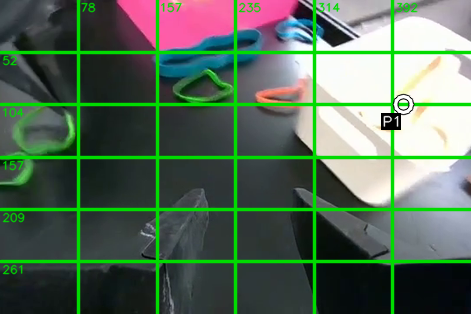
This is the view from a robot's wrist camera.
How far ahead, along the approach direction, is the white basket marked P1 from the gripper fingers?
Still 236 mm.
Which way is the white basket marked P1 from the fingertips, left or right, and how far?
My estimate is 197 mm to the right.
